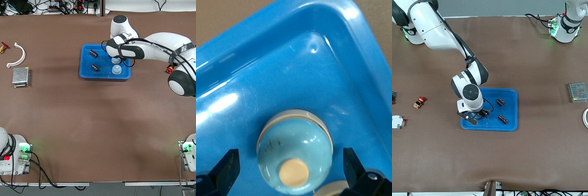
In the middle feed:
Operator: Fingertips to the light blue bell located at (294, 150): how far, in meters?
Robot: The light blue bell located at (294, 150) is 0.042 m away.
